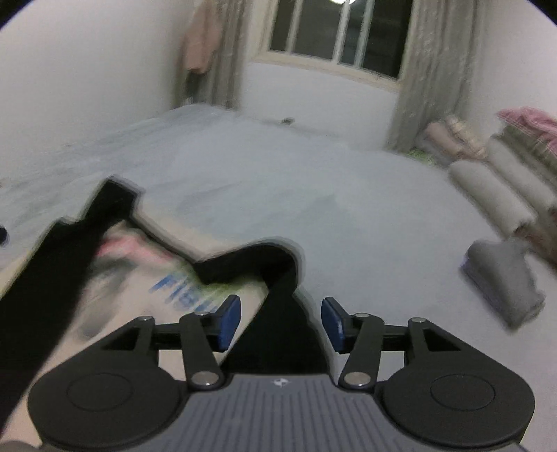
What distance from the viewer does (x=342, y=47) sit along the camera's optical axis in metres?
1.914

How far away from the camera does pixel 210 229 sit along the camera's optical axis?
360mm

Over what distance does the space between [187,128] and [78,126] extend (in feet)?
2.926

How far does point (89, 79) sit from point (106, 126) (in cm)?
37.8

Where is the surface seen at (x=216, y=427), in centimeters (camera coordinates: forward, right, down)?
(4.2, -1.3, 3.8)

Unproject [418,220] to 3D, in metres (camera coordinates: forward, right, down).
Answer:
(0.533, 0.316, -0.047)

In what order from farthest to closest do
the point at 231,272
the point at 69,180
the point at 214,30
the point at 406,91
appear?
1. the point at 406,91
2. the point at 214,30
3. the point at 69,180
4. the point at 231,272

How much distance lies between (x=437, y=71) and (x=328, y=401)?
2654 mm

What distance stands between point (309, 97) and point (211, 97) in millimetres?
885

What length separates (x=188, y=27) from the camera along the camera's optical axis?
1.709 m

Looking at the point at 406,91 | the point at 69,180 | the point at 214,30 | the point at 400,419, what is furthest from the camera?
the point at 406,91

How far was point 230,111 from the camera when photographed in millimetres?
1236

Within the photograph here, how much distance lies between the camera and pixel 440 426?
0.119ft

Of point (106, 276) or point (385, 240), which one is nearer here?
point (106, 276)

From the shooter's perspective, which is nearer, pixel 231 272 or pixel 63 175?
pixel 231 272

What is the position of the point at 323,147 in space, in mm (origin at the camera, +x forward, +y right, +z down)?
(912, 162, -348)

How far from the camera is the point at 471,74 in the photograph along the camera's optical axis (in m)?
1.606

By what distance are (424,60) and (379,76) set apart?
0.487 metres

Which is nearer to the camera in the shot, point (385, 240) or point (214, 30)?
point (385, 240)

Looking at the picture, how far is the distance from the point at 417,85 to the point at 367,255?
2228mm

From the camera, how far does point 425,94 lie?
1776 millimetres

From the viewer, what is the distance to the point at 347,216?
0.476 meters

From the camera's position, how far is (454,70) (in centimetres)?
162.1
